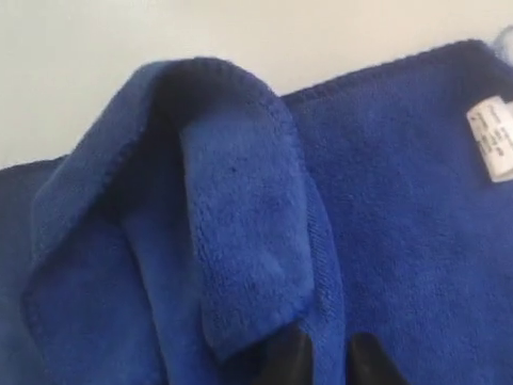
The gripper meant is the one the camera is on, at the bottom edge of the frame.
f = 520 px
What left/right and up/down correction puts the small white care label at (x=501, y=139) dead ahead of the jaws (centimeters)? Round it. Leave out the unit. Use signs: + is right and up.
(6, 4)

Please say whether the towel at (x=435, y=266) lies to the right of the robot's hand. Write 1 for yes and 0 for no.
1

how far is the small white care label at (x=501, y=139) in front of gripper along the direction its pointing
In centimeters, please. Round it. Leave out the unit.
8

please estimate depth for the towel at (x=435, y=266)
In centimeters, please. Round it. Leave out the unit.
18

